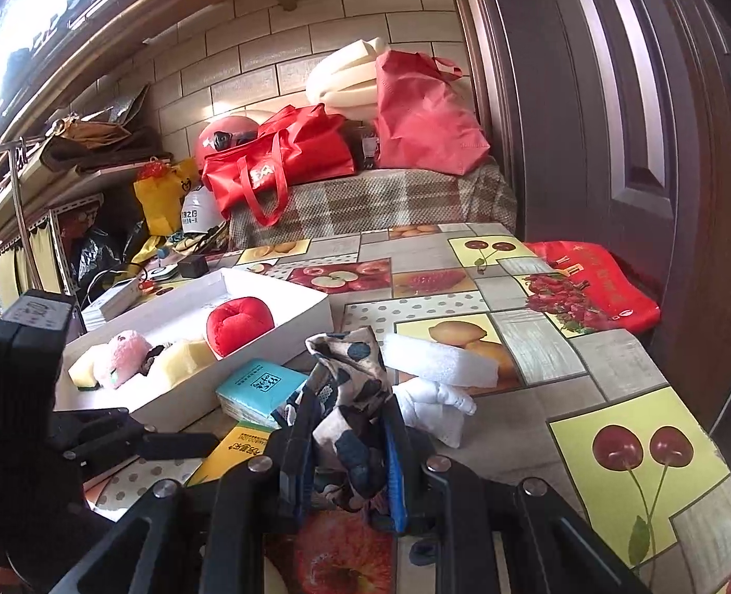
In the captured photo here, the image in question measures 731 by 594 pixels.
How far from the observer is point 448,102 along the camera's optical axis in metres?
0.63

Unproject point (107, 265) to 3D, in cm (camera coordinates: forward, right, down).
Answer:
(87.3, -91.8, -13.3)

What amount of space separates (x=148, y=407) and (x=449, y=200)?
68.1 cm

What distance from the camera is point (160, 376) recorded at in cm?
20.0

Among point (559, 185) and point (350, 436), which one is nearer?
point (350, 436)

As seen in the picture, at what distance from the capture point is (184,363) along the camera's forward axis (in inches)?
8.08

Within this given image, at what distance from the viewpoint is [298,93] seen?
0.95 meters

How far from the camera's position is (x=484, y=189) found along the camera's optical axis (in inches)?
26.06

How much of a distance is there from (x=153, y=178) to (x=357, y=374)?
3.564ft

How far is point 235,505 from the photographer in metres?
0.06

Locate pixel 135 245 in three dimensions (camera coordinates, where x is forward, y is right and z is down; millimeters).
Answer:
(916, -809, -199)

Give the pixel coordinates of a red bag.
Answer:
(597,284)

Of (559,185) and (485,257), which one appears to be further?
(559,185)

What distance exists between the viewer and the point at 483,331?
0.29 meters

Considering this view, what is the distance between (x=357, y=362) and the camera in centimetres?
10.6

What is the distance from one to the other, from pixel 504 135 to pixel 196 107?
1097 millimetres

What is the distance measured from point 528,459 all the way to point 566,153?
0.74 metres

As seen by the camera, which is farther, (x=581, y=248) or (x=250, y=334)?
(x=581, y=248)
